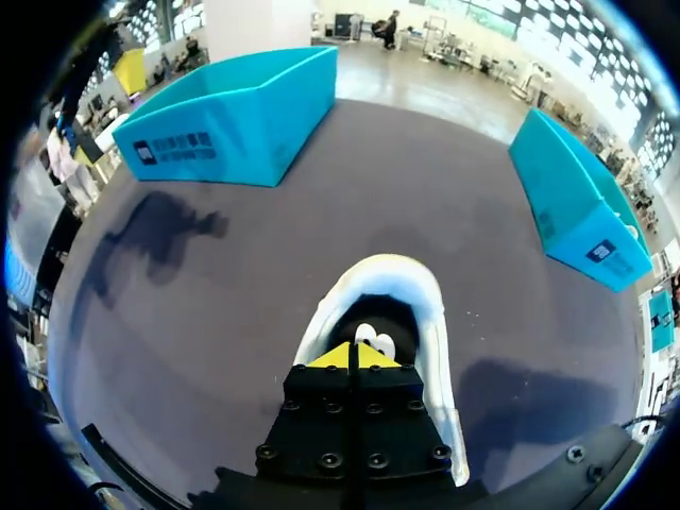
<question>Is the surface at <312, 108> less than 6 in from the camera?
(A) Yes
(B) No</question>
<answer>(B)</answer>
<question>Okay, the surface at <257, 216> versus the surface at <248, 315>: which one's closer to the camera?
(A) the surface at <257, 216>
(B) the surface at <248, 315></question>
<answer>(B)</answer>
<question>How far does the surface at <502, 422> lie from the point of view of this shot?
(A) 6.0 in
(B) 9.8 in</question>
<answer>(A)</answer>
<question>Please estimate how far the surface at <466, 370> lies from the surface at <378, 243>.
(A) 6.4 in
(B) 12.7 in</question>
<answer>(A)</answer>
